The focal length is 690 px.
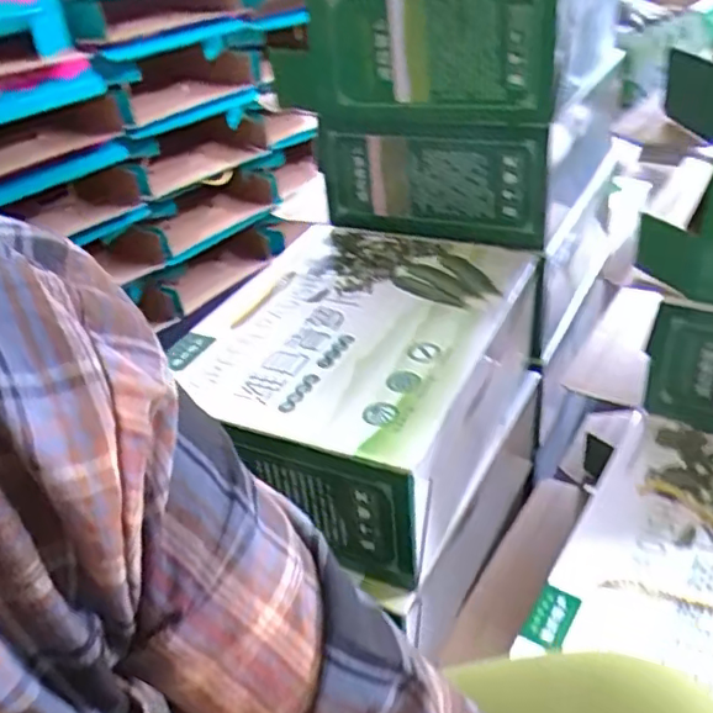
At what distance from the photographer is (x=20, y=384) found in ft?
0.62

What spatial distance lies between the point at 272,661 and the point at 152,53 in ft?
5.03

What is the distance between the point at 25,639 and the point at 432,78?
0.65 metres

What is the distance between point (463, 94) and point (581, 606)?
0.50m

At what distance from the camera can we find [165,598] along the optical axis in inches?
8.95

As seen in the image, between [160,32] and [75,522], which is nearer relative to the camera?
[75,522]

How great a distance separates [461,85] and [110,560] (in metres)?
0.62

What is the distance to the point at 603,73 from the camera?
1101 millimetres

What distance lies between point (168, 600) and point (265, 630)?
0.04 m

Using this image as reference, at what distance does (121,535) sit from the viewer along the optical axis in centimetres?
20.5

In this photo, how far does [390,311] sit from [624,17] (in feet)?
4.69

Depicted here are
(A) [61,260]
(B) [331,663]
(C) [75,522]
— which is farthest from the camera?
(B) [331,663]

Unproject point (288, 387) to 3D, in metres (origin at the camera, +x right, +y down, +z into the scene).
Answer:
(-0.057, 0.026, 0.581)

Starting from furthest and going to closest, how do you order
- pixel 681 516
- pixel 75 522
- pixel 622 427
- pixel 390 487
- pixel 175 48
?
pixel 175 48
pixel 622 427
pixel 681 516
pixel 390 487
pixel 75 522

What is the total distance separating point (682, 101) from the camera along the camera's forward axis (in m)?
0.69

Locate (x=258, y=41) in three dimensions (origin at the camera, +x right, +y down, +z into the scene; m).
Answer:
(-0.213, -0.684, 1.506)

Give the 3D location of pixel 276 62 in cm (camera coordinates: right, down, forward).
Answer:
(-9.5, -35.1, 82.8)

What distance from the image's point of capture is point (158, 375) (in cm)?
21.8

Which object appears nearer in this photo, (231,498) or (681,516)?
(231,498)

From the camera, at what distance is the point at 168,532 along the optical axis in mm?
229

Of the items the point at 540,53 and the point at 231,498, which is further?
the point at 540,53

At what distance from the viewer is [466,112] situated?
2.339 feet

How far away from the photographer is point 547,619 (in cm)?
54.0
